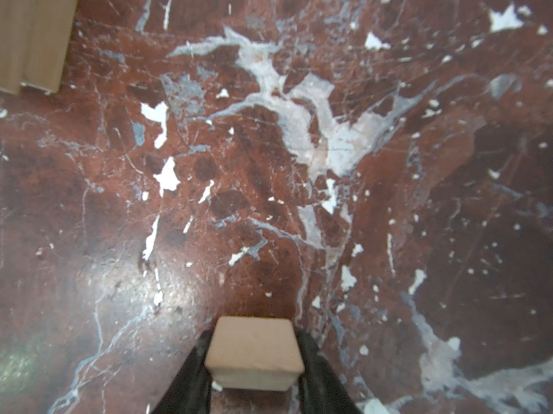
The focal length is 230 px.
> Range to point column 394, row 204? Round it.
About 10 centimeters from the camera.
> I'd like to know which is nearer the camera: point column 448, row 237 or the small tan block seen at column 254, row 353.
The small tan block seen at column 254, row 353 is nearer.
> Let me know the depth of point column 53, row 357. Round it.
The camera is 9 centimeters from point column 53, row 357.
> I need the actual distance from the small tan block seen at column 254, row 353 to point column 448, row 237, not the on-screen one. Round it.
My estimate is 9 centimeters.
> Can you tell how far point column 486, row 302 is from the camera? Round it.
It's roughly 10 centimeters from the lens.
> How far away from the viewer does point column 217, row 291 sit? Round it.
I'd say 9 centimeters.
> Let me know the depth of point column 466, row 26. Round it.
I'd say 10 centimeters.
> depth from camera for point column 230, row 233
Round it.
The depth is 9 centimeters.
